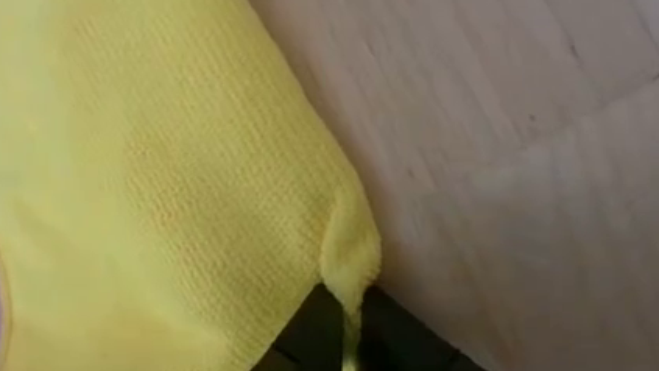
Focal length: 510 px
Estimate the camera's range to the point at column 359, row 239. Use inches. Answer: 4.0 inches
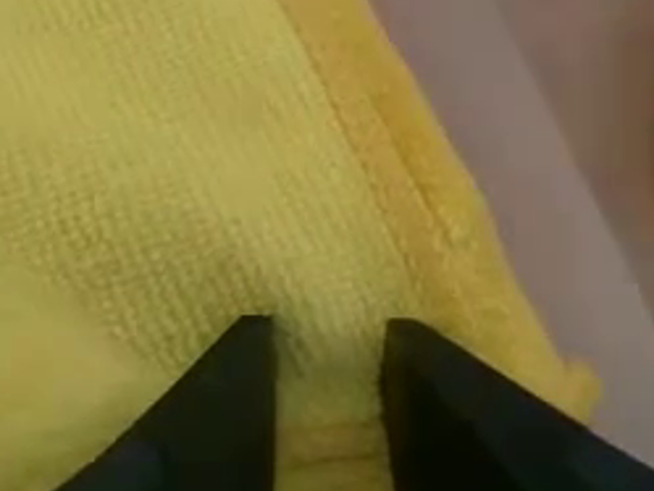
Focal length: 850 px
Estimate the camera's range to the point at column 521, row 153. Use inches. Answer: 5.2 inches
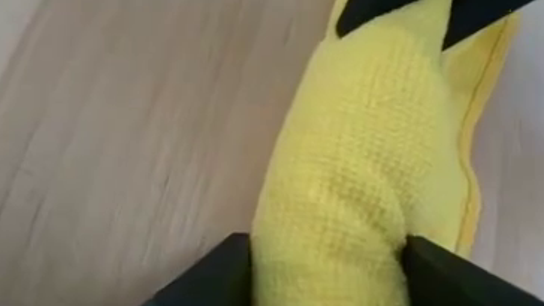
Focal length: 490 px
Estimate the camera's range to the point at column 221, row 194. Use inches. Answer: 4.2 inches
